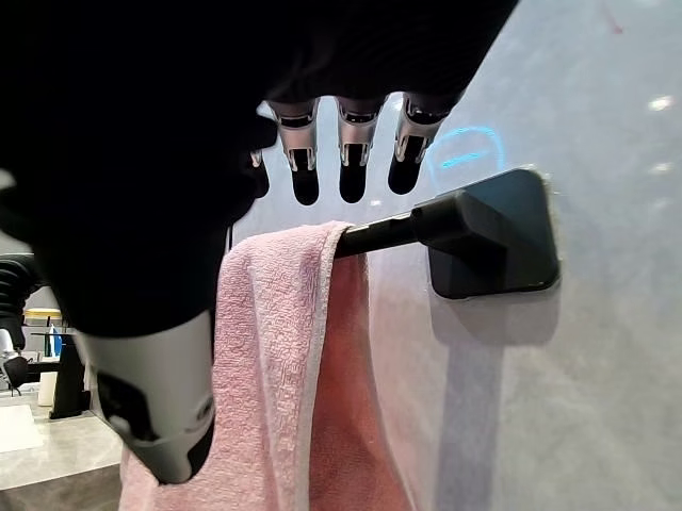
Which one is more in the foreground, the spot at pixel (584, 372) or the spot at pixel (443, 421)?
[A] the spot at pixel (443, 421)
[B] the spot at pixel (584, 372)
B

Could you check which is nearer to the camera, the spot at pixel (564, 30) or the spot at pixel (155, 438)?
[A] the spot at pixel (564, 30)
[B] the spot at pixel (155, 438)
B

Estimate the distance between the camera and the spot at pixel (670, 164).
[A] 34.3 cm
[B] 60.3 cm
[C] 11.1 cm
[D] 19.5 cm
D

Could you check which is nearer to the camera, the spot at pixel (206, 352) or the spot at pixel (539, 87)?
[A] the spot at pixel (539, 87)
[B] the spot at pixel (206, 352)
B

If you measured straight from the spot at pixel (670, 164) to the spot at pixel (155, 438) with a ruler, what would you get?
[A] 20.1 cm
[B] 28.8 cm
B

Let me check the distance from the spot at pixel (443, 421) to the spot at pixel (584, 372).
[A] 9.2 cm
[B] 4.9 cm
A

